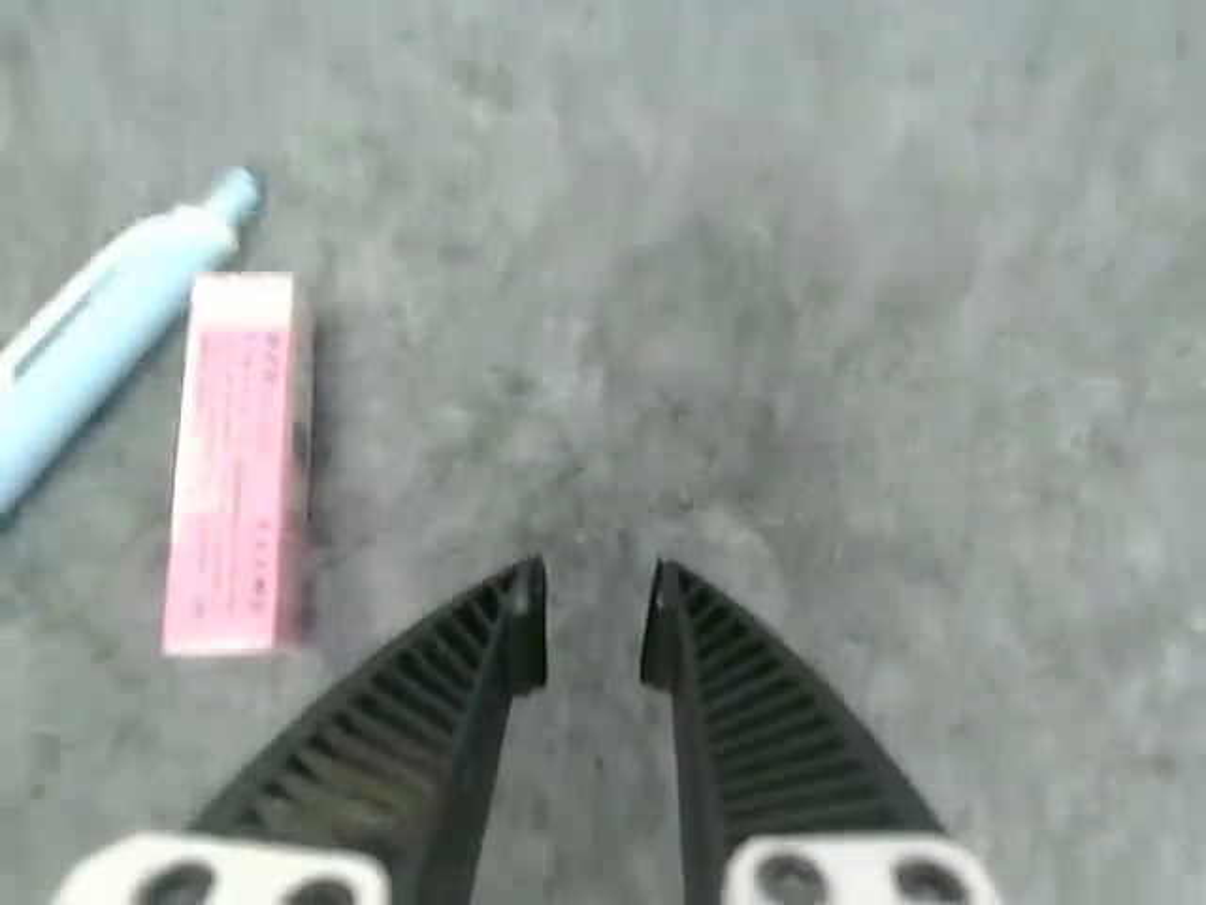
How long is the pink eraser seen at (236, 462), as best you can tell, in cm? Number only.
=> 6
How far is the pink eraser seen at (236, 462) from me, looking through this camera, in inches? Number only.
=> 5
